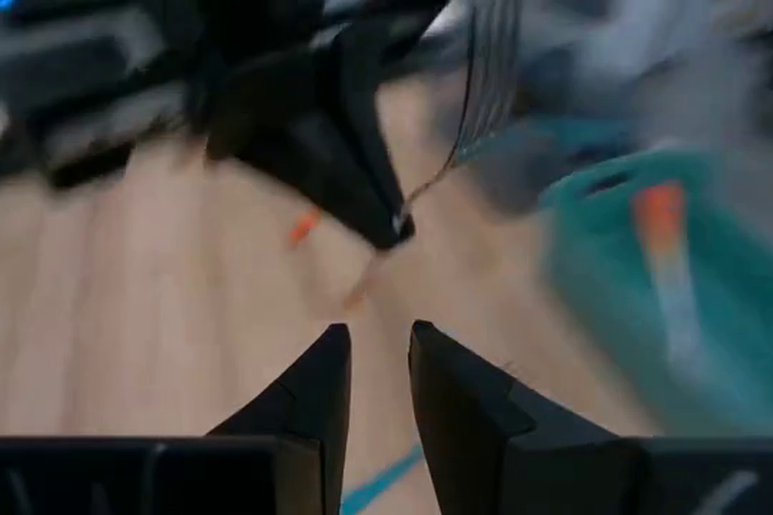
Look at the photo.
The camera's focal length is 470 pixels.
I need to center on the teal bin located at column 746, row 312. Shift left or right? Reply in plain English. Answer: The teal bin lies to the gripper's right.
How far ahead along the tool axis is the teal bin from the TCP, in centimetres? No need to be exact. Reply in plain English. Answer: Along where the gripper points, the separation between its tips and the teal bin is 21cm.
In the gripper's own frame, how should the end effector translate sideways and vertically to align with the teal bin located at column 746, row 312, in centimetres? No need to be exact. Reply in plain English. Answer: Aligning the claw with the teal bin located at column 746, row 312 in the gripper's own frame takes 29cm right and 10cm down.
